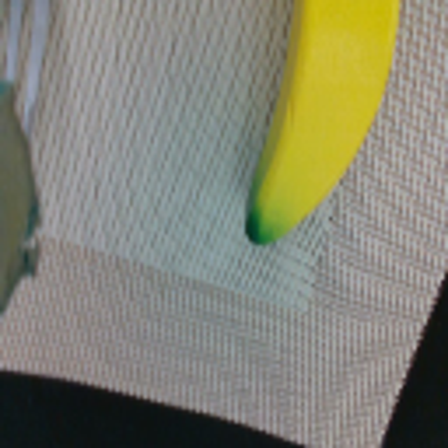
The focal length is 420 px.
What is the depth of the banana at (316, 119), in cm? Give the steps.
Physical size ≈ 2.0 cm
Endpoints: (276, 110), (365, 131)
Apparent size = √((365 - 276)² + (131 - 110)²) = 91 px
Distance from the camera = focal length × physical size / apparent size = 420 × 2.0 / 91 = 9.2 cm
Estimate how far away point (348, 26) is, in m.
0.089
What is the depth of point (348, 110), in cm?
9.5
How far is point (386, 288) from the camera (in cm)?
14.0
